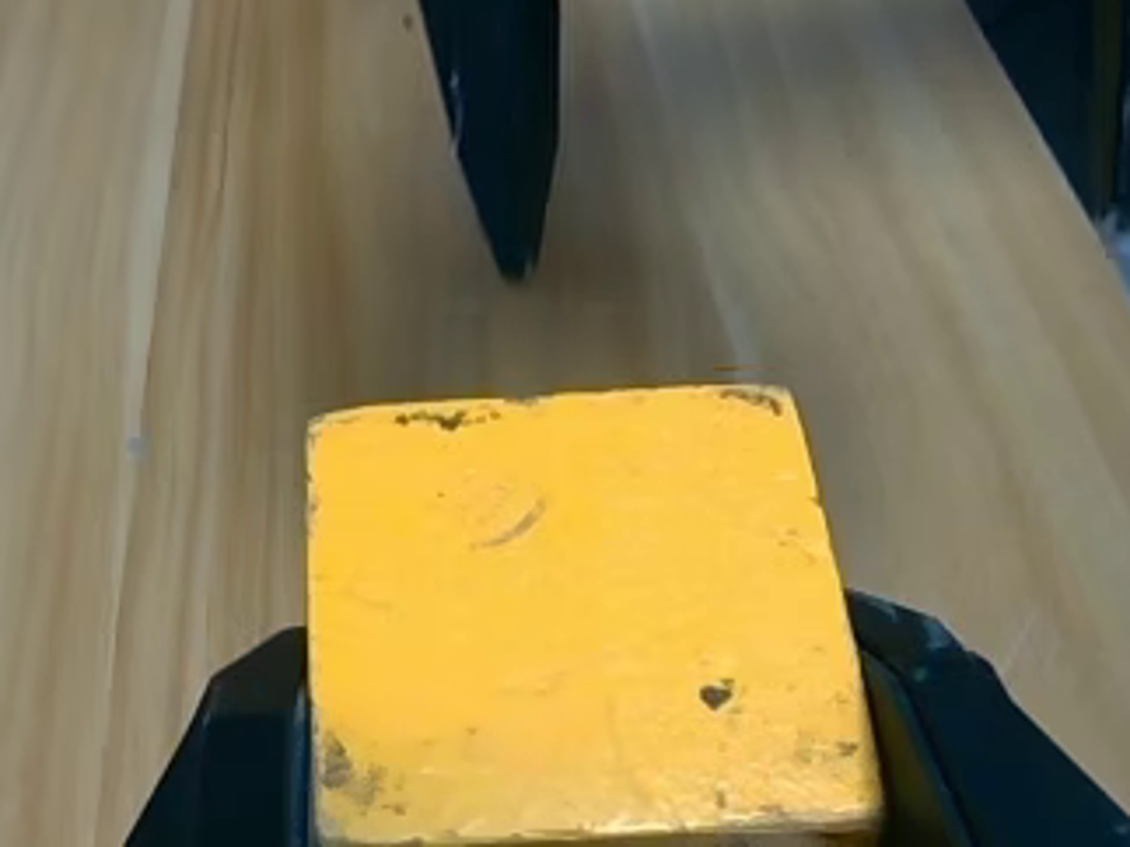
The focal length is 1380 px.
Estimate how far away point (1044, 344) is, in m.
0.304
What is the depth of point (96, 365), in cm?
34.1
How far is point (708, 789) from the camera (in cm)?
9.8
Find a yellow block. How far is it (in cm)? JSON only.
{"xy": [599, 750], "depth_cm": 10.0}
